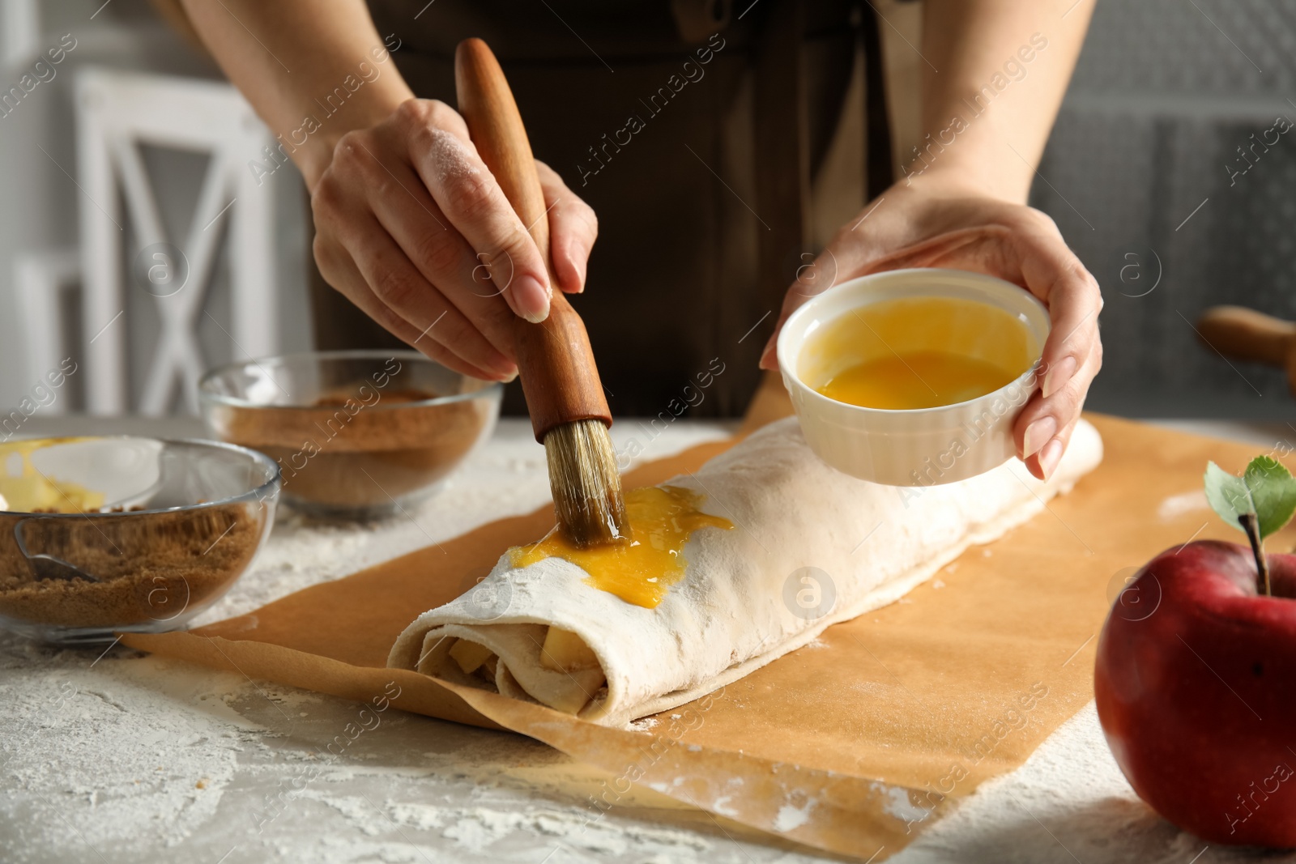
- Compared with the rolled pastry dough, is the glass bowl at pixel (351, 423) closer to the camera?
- no
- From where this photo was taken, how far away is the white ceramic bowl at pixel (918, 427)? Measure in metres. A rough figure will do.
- The camera is 0.56 meters from the white ceramic bowl at pixel (918, 427).
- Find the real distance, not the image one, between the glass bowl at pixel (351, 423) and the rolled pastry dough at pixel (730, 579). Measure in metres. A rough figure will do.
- Around 0.19 meters.
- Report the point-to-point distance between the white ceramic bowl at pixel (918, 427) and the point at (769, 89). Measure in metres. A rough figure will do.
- About 0.34 meters apart.
